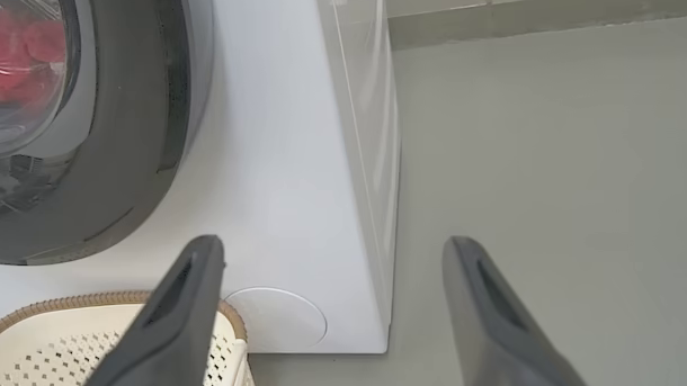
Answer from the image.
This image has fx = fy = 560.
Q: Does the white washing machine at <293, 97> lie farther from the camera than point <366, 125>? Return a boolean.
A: false
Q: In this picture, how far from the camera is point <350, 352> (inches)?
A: Close to 22.4 inches.
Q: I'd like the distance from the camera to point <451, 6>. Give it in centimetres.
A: Estimated at 104.4 centimetres.
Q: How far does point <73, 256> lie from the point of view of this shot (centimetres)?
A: It's about 45.3 centimetres away.
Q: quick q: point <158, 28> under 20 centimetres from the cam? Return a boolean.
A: false
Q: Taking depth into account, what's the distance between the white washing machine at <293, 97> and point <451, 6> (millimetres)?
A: Around 762 millimetres.
